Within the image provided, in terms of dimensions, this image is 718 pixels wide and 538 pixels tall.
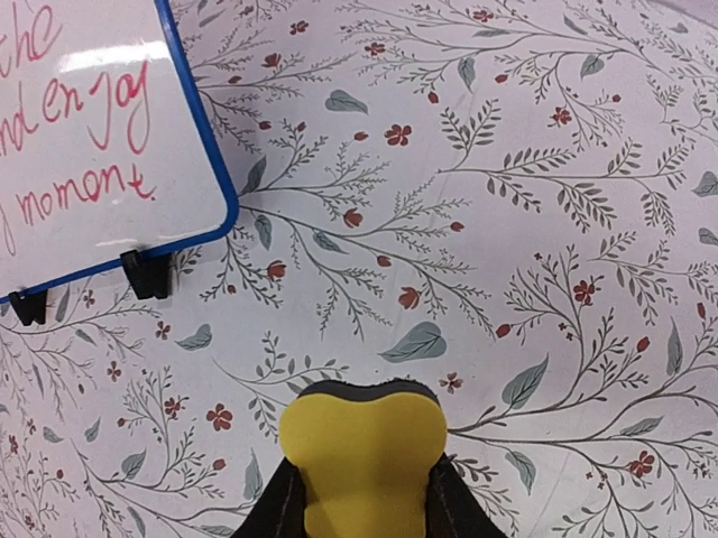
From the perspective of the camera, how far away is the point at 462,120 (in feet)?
0.721

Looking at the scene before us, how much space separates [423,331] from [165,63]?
188 mm

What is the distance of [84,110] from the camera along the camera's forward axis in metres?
0.161

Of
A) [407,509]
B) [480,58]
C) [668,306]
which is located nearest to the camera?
[407,509]

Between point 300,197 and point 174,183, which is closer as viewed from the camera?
point 174,183

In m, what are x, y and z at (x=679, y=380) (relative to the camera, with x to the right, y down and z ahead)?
(0.181, 0.065, 0.159)

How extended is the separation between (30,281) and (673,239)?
0.456 metres

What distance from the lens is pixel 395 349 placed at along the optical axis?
0.194m

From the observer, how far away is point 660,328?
16.8 centimetres

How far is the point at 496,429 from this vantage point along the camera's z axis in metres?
0.175

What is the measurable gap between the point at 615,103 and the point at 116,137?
0.311 metres

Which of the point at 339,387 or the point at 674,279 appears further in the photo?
the point at 674,279

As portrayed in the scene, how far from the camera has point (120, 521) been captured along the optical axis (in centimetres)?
19.4

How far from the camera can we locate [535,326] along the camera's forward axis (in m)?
0.184

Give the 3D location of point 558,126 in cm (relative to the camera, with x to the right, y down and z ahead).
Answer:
(12.4, -8.9, 20.8)

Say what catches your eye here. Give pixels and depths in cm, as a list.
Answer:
- yellow eraser [361,443]: 7.9 cm

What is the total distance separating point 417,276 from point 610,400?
12.8 centimetres

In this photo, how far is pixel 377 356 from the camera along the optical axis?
0.195 metres
